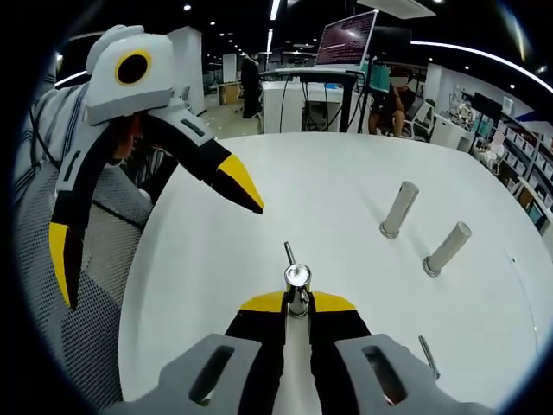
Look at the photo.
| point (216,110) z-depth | 399 cm. |
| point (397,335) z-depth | 11 cm. |
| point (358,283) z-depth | 15 cm. |
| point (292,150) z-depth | 34 cm. |
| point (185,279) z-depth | 14 cm. |
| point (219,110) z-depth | 394 cm. |
